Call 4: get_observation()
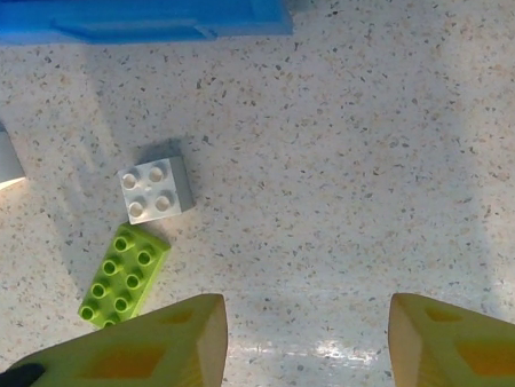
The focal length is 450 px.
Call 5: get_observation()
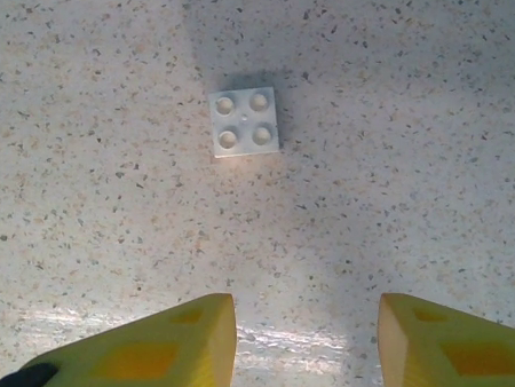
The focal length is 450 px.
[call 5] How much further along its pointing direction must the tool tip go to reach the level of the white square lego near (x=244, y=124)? 130mm
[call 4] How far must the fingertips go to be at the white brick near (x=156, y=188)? 174mm
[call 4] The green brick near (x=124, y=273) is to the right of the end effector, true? No
